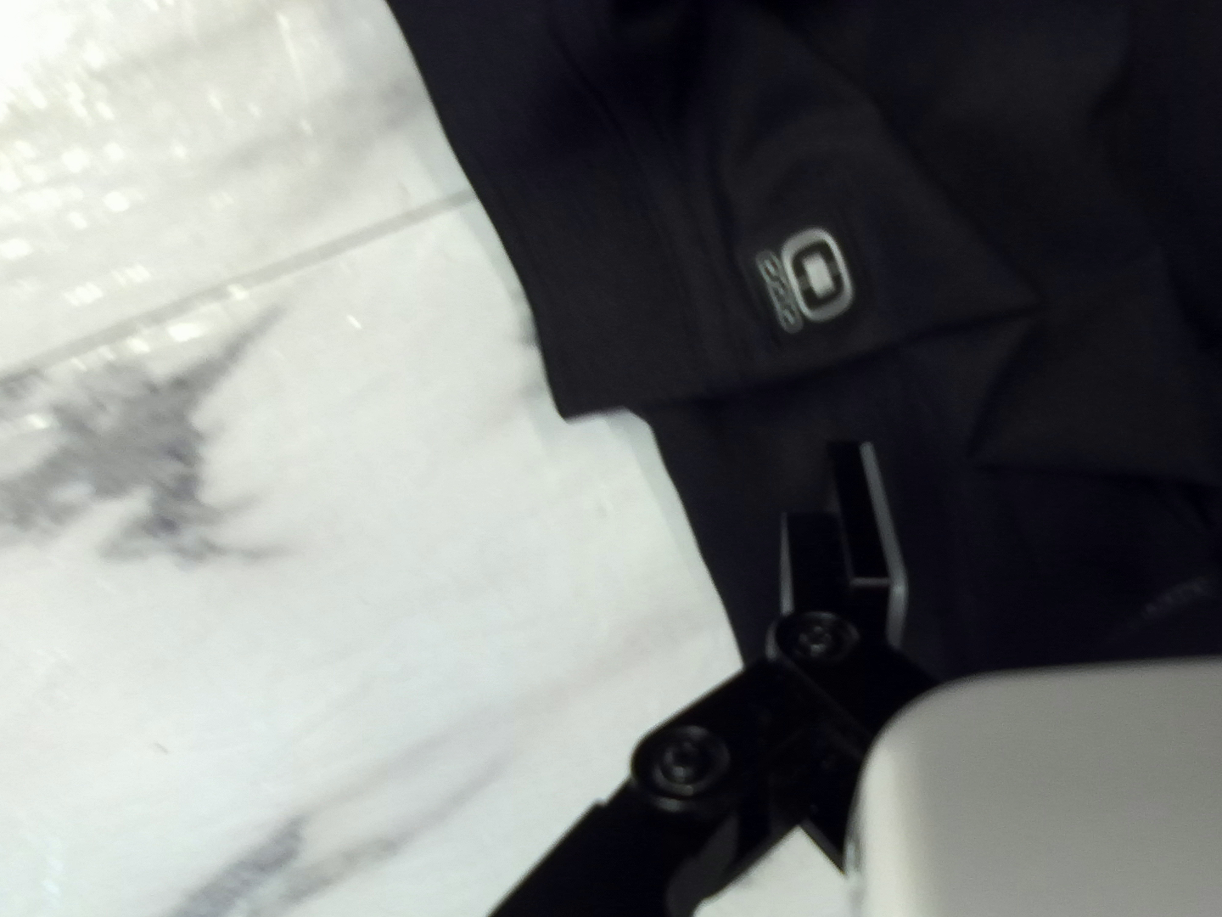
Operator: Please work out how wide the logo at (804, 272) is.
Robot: The width across the logo at (804, 272) works out to 1.8 centimetres.
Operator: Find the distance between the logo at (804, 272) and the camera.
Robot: The distance between the camera and the logo at (804, 272) comes out to 18.6 centimetres.
